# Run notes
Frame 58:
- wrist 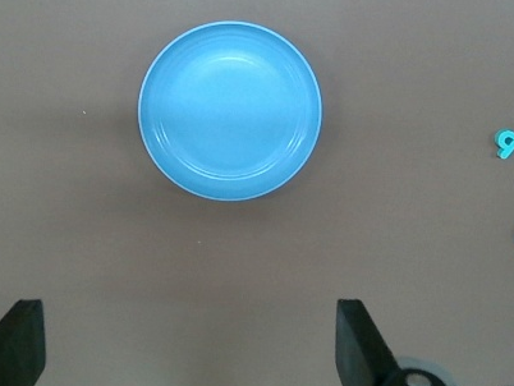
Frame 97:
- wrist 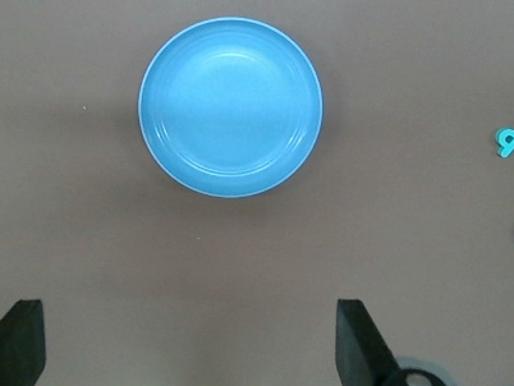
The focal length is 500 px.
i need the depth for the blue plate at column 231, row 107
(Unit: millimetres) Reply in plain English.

From the viewpoint of this photo, the blue plate at column 231, row 107 is 553 mm away.

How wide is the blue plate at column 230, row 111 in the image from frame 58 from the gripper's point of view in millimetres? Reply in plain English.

The real width of the blue plate at column 230, row 111 in the image from frame 58 is roughly 199 mm.

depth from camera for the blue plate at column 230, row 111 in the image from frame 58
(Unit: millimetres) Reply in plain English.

Relative to the camera, the blue plate at column 230, row 111 in the image from frame 58 sits at a depth of 554 mm.

